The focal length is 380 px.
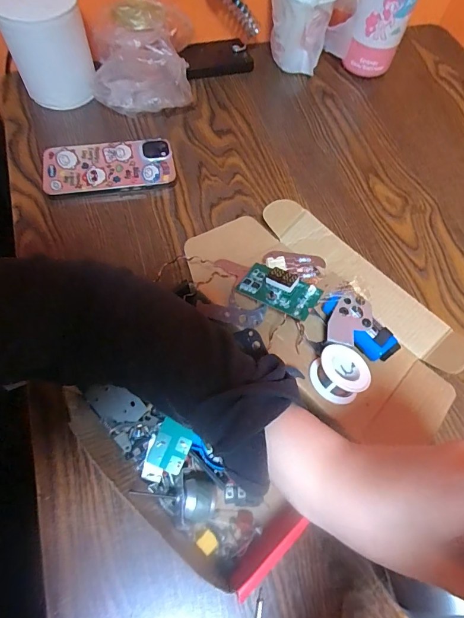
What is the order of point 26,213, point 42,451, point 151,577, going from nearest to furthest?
1. point 151,577
2. point 42,451
3. point 26,213

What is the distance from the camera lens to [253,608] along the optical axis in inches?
10.79

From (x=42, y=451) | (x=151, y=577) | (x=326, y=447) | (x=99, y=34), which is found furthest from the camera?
(x=99, y=34)

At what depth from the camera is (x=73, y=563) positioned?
0.916ft

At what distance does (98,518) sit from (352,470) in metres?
0.21

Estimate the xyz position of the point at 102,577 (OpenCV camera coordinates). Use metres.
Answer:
(-0.094, 0.194, 0.276)

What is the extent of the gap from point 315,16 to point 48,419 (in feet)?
1.77

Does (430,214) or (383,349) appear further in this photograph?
(430,214)

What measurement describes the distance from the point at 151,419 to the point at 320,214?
11.44 inches

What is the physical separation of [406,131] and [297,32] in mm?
188

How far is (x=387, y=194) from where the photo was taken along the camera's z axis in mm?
457

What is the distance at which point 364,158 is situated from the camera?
476 millimetres

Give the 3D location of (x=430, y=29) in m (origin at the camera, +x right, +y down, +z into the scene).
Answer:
(0.308, -0.434, 0.594)

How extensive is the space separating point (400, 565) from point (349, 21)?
0.58 meters

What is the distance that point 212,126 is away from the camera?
49.4 cm

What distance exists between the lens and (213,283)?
0.35 metres

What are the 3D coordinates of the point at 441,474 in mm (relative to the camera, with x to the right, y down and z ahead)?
(87, 69, 159)

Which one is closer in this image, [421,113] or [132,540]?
[132,540]

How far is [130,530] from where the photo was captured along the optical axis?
292mm

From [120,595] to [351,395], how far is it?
22.5cm

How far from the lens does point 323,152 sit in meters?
0.48

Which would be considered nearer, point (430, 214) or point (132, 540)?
point (132, 540)

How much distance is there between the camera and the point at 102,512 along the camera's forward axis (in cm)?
29.6
